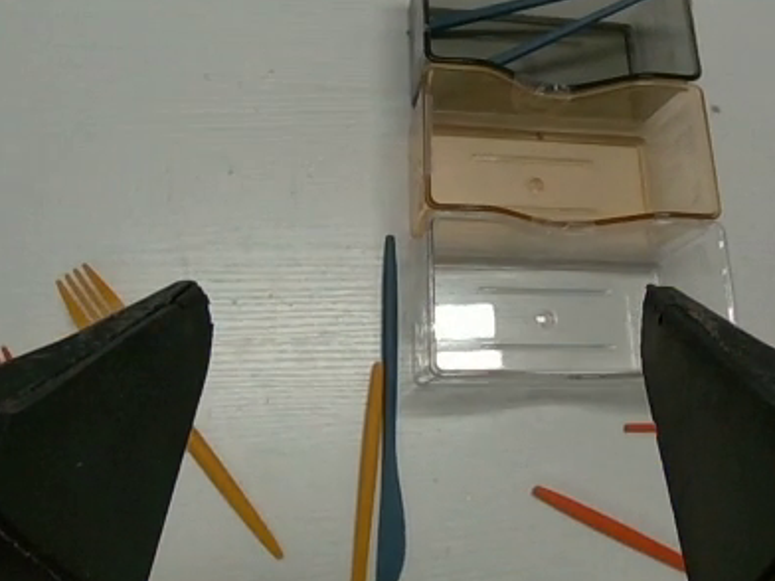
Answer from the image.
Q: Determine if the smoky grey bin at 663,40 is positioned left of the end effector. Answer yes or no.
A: No
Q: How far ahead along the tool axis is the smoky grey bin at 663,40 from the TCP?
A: 30.6 centimetres
